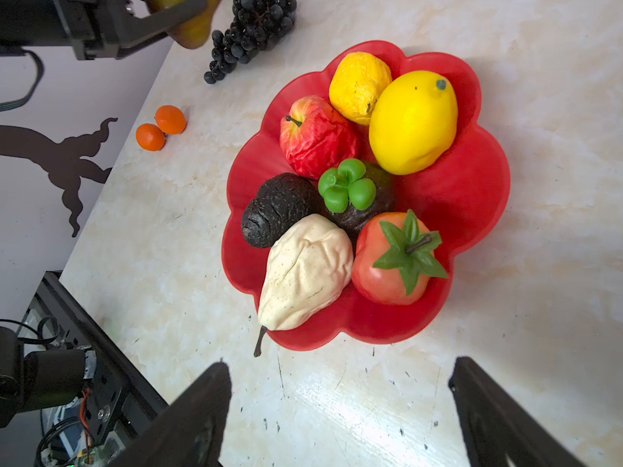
From the camera's view, the avocado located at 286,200 is not on which side of the green calyx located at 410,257: right or left?
Right.
To shift the view from the avocado toward the green calyx, should the camera pan right or left?
Right.
If this photo were mirrored left to right, would the part of the fruit bowl located at 457,193 end up on the right half?
No.
